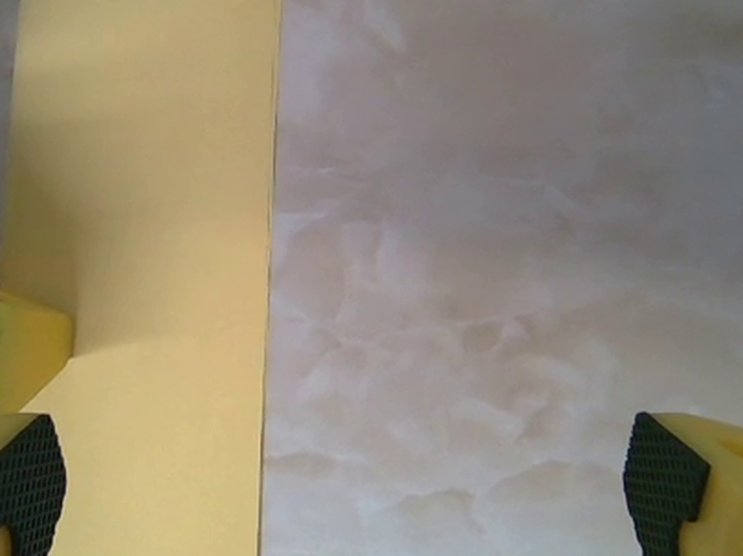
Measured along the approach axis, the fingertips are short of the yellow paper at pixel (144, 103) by 15 centimeters.
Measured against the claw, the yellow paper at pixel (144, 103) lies left.
